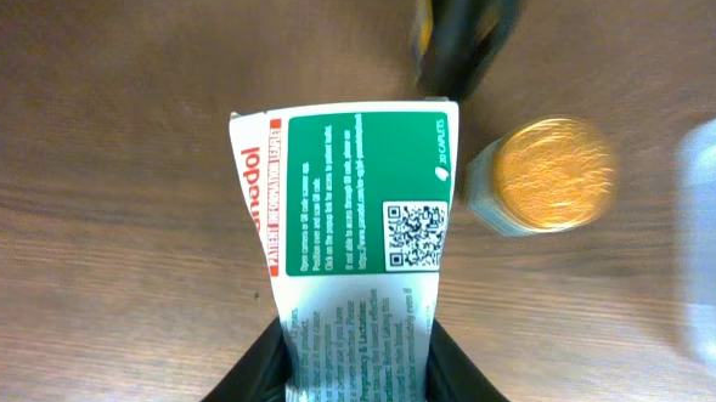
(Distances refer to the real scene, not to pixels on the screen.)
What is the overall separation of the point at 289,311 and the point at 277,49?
16.2 cm

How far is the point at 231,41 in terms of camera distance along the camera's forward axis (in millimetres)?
207

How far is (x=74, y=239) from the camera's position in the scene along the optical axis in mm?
202

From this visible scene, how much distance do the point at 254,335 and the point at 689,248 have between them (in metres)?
0.205

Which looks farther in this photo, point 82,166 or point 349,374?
point 82,166

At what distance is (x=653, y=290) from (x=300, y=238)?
0.177 meters

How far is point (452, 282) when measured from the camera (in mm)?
184

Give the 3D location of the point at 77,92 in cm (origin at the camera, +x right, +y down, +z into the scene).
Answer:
(-15.2, -5.9, 21.1)

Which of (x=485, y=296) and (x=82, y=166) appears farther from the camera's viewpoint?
(x=82, y=166)

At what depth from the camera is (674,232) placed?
0.179 m

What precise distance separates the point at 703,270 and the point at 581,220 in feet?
0.306

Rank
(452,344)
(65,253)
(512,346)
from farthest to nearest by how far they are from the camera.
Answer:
(65,253) → (512,346) → (452,344)

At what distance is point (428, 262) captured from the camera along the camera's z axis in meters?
0.079

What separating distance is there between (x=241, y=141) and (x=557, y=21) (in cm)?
18.0

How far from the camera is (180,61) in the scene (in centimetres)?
20.8

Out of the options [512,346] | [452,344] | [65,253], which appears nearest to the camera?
[452,344]

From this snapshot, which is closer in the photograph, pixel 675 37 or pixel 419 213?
pixel 419 213

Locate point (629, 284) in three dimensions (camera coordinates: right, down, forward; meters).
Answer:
(0.123, 0.038, 0.178)

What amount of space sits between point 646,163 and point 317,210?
0.176 metres

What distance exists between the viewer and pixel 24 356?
197 mm

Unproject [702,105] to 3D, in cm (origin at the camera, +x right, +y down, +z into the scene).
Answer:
(16.2, -4.5, 18.4)

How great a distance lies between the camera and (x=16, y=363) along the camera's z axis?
19.7 cm

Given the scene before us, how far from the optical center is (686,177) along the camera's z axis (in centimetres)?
18.1
